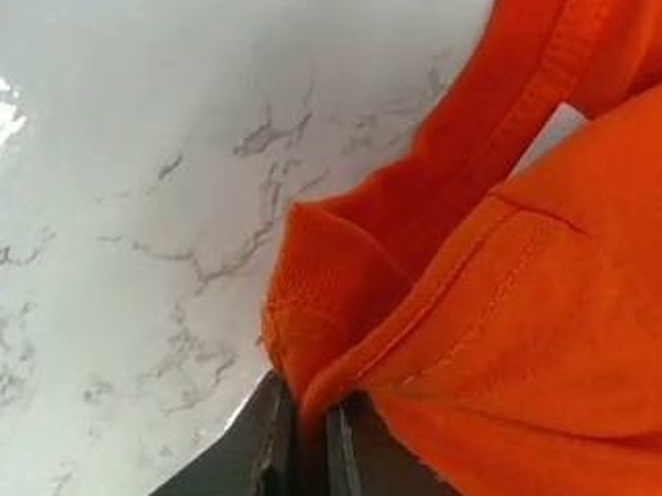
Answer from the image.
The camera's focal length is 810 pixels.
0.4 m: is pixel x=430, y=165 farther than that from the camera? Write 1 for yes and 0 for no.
0

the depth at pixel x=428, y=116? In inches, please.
Roughly 7.7 in from the viewpoint.

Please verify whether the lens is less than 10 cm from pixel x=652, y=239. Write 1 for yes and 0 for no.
0

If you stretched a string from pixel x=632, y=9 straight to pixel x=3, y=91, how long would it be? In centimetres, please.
I'd say 15.1 cm.

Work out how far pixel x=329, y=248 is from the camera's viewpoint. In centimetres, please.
The depth is 18.5 cm.

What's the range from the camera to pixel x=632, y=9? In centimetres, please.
20.4 cm or so.

